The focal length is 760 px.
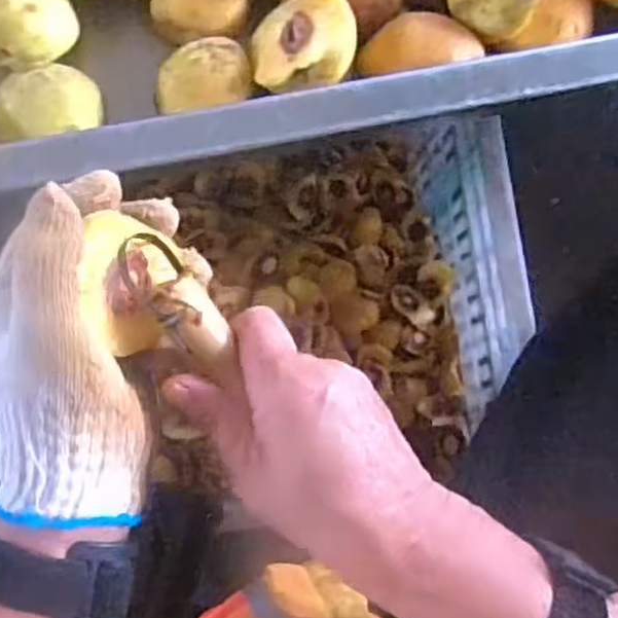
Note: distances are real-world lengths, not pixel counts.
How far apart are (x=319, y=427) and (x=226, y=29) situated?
26.0 centimetres

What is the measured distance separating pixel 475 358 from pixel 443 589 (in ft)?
1.23

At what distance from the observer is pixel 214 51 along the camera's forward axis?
0.41 meters

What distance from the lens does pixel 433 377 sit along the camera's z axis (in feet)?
2.18

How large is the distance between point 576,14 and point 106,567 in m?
0.38

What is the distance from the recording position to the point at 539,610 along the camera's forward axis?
0.28 m

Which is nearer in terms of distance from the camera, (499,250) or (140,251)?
(140,251)

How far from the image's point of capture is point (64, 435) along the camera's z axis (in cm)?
26.3

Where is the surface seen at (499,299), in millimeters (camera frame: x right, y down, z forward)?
(137, -6, 584)

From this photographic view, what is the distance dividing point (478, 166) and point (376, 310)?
0.15 metres

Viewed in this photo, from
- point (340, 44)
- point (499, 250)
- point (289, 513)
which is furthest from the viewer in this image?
point (499, 250)

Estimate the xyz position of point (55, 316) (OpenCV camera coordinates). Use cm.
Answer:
(-8.9, 0.3, 25.7)

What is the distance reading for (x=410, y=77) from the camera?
1.281ft

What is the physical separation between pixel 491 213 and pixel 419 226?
12.3 centimetres

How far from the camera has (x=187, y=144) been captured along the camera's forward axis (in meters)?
0.38

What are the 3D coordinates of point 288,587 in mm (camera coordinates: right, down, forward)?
(-12, 144, 391)

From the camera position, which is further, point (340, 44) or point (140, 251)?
point (340, 44)

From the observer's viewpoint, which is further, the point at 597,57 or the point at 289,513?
the point at 597,57

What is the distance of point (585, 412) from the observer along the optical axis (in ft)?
1.57

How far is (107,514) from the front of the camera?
27.6 cm

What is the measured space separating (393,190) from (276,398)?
1.644 ft

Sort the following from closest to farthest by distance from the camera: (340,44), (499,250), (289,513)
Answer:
(289,513)
(340,44)
(499,250)

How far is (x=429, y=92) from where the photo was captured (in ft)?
1.28
